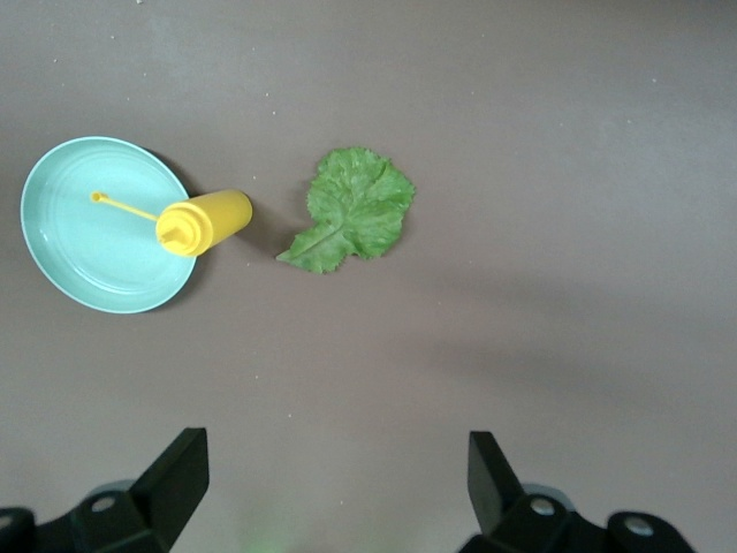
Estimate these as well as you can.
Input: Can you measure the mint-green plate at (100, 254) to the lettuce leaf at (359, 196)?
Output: 31.3 cm.
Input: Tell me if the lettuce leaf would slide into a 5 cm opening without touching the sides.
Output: No.
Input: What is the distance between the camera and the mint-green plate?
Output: 52.0 cm.
